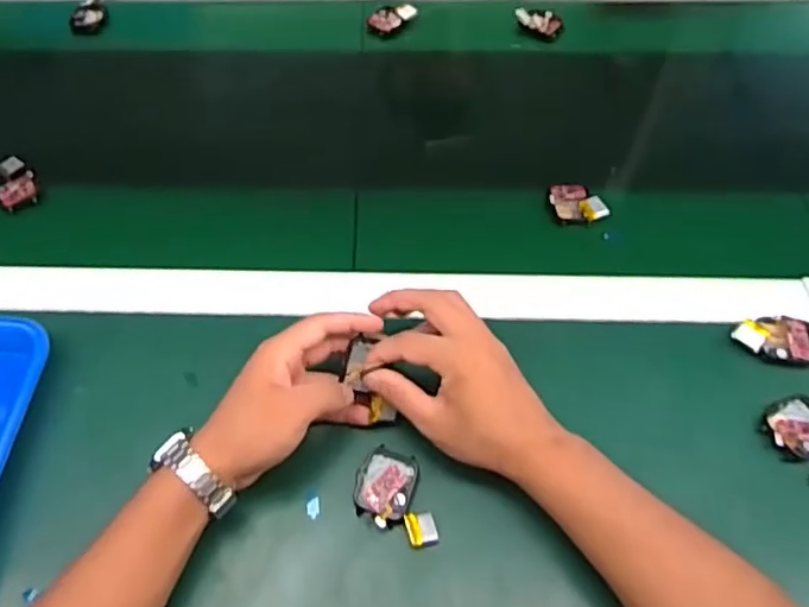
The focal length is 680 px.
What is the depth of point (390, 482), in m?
0.46
